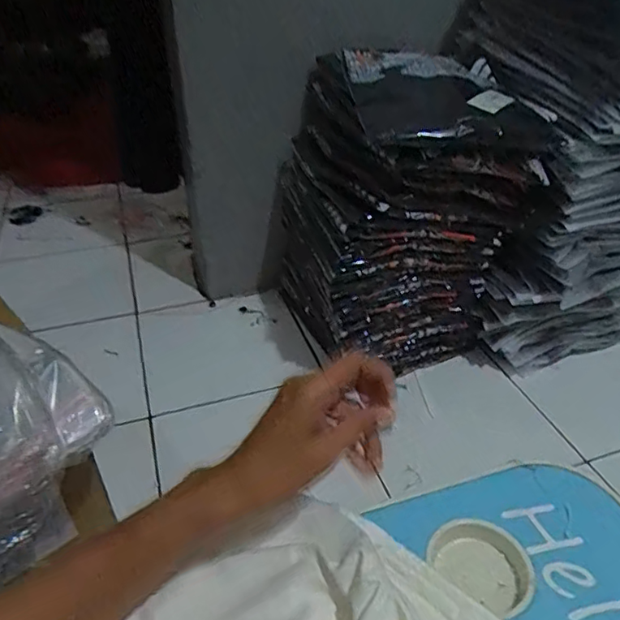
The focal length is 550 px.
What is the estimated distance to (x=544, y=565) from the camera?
42.0 centimetres

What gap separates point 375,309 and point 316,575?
560 mm

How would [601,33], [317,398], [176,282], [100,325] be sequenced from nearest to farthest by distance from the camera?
[317,398], [601,33], [100,325], [176,282]

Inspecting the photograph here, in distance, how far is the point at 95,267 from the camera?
1281mm

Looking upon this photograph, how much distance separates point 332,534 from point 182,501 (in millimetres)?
106

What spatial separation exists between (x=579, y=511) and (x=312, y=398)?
27.0cm

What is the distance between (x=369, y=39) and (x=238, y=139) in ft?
1.137

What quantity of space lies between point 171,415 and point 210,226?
547mm

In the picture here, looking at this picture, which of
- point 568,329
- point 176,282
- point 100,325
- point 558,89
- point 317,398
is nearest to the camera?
point 317,398

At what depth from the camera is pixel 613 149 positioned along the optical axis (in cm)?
76.6

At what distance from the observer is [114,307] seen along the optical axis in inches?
49.02

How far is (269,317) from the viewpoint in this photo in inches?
44.23

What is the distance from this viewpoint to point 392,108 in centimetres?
77.2

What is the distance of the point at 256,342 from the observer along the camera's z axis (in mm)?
1135

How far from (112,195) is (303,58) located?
75.8 centimetres

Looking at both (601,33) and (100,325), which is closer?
(601,33)

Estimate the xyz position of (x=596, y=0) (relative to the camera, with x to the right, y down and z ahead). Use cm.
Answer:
(39.3, -42.5, 75.1)

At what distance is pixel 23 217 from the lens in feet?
4.626

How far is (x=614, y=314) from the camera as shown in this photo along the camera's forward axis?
0.991 meters

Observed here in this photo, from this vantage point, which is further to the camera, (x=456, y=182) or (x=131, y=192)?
(x=131, y=192)

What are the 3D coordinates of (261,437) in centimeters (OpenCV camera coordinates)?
(-3.0, 7.9, 34.7)

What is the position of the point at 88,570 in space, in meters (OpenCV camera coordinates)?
(-0.132, 0.155, 0.331)
